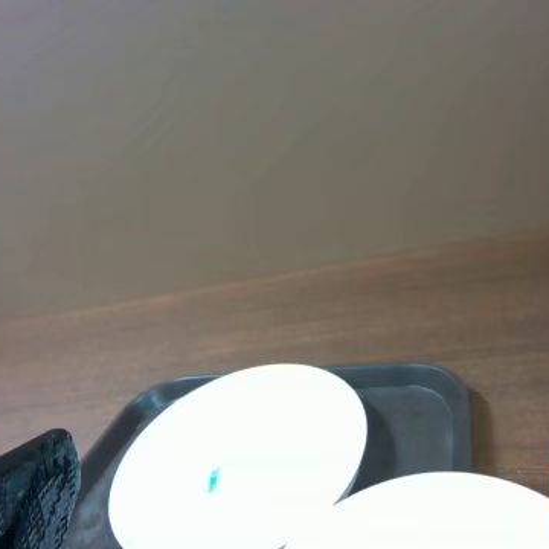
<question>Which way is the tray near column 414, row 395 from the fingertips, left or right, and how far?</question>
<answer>right 73 millimeters</answer>
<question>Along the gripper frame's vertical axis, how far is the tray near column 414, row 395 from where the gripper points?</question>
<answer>down 171 millimeters</answer>
